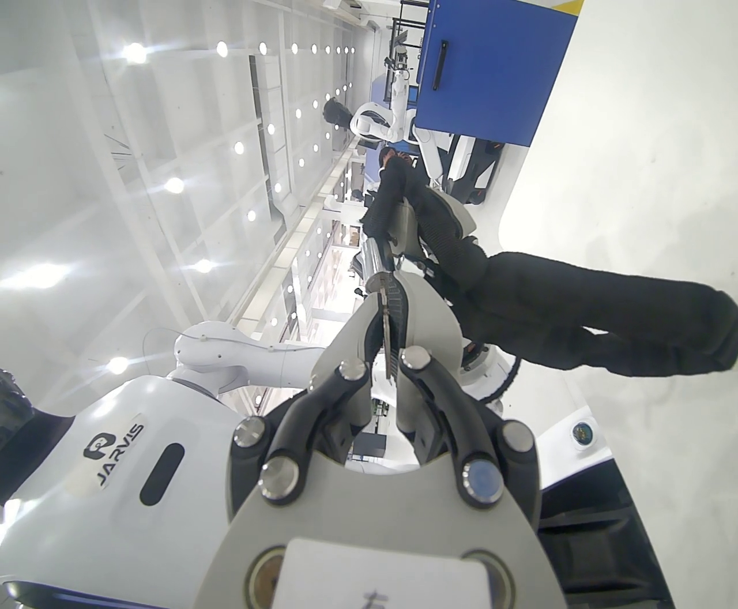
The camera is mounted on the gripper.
pixel (x=77, y=364) to the flat silver key at (x=386, y=332) straight line:
4.11 m
camera-to-flat silver key at (x=386, y=332) distance:
0.12 m
closer one (pixel (x=632, y=14), pixel (x=318, y=74)):
Pixel (x=632, y=14)
sensor-to-pixel (x=300, y=363) distance:
0.50 m
pixel (x=300, y=242) observed depth:
5.59 m
pixel (x=77, y=364) or pixel (x=209, y=270) farther away:
Pixel (x=209, y=270)
